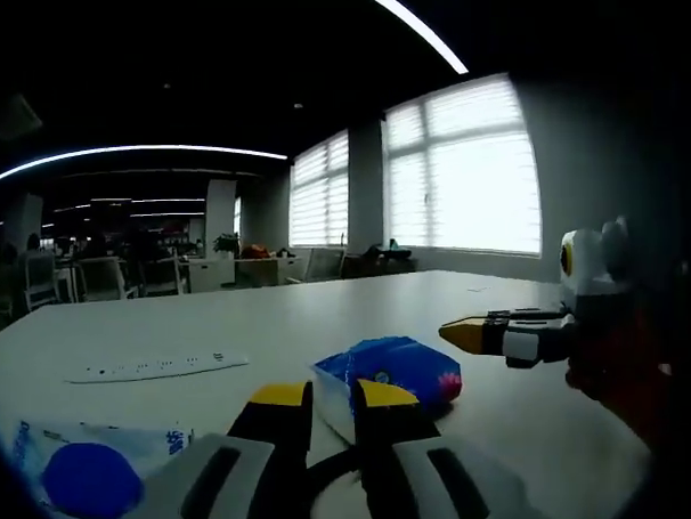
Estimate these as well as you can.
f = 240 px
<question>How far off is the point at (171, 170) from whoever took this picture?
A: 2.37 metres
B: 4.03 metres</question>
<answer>B</answer>
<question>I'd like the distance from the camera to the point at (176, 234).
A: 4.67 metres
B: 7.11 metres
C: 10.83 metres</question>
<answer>A</answer>
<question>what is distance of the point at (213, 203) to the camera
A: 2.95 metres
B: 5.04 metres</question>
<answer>B</answer>
